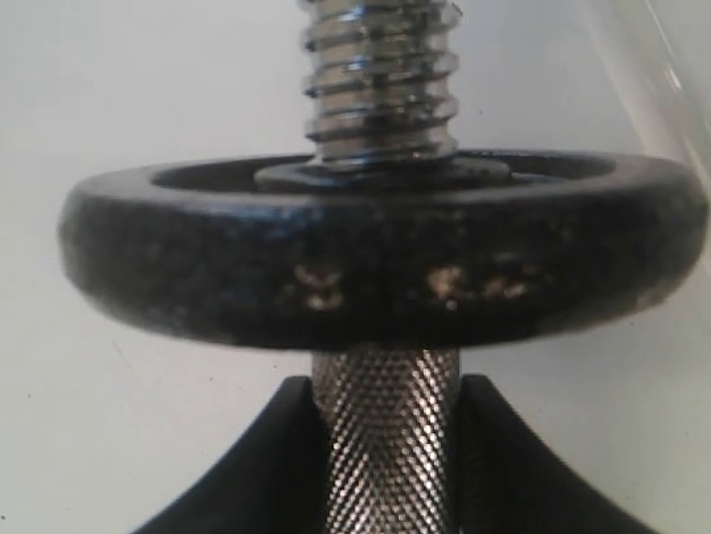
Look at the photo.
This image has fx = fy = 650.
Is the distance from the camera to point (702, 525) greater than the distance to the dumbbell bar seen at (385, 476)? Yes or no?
Yes
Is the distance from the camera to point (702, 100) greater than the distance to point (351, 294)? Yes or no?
Yes
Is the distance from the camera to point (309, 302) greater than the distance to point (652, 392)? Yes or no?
No
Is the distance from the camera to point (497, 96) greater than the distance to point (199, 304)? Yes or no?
Yes
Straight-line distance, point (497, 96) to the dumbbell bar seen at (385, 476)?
Around 131 millimeters
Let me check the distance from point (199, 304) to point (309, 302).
Around 12 millimeters
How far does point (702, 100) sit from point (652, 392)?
Around 80 millimeters
